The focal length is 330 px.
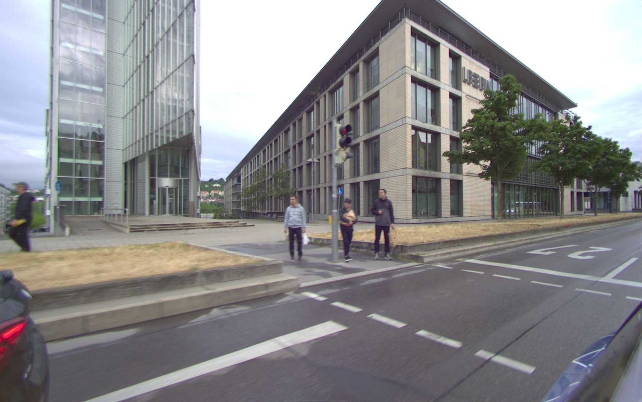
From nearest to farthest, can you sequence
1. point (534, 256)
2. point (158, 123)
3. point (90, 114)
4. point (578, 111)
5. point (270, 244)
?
point (534, 256), point (270, 244), point (158, 123), point (578, 111), point (90, 114)

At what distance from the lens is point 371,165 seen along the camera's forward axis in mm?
30142

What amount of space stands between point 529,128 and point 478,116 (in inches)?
147

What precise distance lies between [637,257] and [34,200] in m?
16.0

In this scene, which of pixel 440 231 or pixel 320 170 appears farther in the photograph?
pixel 320 170

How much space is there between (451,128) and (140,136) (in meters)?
29.1

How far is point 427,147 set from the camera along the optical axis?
26.9 meters

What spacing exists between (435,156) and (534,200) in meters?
21.6

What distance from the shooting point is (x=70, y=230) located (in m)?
19.3

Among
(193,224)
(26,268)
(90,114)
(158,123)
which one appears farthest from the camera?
(90,114)

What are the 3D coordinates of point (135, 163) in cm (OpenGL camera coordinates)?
(-2114, 374, -3874)

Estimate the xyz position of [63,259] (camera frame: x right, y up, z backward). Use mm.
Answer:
(-4891, -1147, -6415)

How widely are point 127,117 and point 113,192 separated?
8.75 m

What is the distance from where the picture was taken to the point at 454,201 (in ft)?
99.4

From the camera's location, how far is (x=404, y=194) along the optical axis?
80.9 ft

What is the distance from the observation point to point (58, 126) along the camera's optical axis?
32.0 meters

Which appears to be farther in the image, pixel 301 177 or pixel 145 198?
pixel 301 177

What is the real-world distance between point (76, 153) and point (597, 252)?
4001cm

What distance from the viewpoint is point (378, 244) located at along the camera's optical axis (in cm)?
885

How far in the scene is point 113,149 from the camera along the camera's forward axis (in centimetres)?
3869

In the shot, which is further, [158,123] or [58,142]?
[58,142]

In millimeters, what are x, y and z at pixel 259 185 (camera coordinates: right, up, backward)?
(-9210, 1847, -53711)

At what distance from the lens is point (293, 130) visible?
55118mm
